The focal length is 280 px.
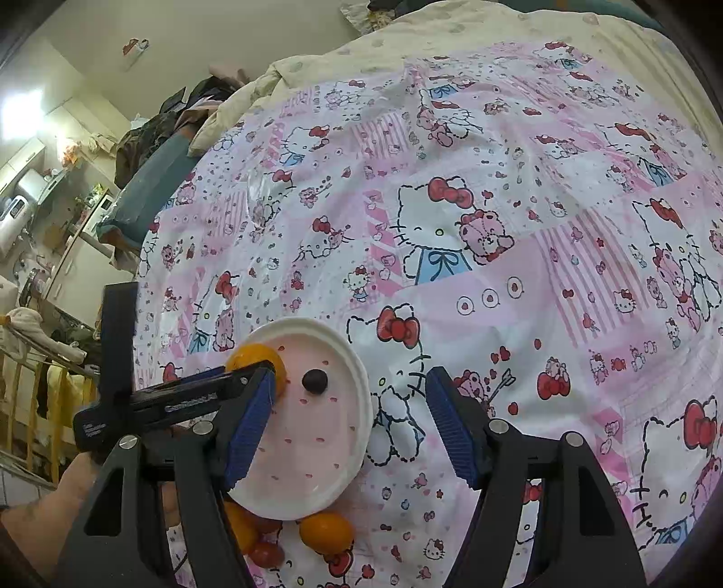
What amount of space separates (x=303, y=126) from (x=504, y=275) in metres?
0.50

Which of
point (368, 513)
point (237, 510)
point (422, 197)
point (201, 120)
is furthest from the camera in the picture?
point (201, 120)

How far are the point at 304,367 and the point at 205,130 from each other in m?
0.79

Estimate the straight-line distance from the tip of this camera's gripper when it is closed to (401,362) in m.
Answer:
0.10

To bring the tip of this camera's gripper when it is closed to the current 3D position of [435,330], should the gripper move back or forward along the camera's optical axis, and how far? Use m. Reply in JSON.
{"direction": "forward", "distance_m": 0.085}

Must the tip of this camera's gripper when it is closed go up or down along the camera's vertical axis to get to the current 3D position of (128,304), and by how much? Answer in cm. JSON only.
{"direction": "up", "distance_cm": 3.5}

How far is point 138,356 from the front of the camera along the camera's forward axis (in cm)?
41.5

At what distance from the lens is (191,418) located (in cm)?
14.0

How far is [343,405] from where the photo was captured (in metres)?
0.23

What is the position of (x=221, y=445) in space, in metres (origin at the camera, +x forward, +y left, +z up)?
(0.067, 0.038, -0.042)

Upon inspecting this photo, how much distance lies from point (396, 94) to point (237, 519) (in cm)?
60.5

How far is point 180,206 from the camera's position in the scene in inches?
18.62

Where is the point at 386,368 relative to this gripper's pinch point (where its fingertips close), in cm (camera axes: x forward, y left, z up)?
(9.5, -2.9, -1.9)

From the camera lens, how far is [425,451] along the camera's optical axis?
7.08 inches

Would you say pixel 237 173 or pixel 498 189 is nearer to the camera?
pixel 498 189

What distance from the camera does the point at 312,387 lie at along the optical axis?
0.816 feet

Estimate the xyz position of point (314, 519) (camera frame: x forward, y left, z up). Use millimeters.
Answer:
(165, 27, -167)

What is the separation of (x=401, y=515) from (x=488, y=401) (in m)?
0.11

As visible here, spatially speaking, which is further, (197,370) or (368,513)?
(197,370)

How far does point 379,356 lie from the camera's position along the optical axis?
0.23 m

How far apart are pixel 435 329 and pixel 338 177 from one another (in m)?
0.28

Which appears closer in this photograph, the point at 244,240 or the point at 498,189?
the point at 498,189

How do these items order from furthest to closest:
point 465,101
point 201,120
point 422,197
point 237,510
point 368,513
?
1. point 201,120
2. point 465,101
3. point 422,197
4. point 237,510
5. point 368,513

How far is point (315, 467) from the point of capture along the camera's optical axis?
0.21m

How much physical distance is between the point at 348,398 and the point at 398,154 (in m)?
0.31

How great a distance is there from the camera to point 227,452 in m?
0.07

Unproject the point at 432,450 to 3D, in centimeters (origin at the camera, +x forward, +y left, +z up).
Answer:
(17.9, -6.0, -10.9)
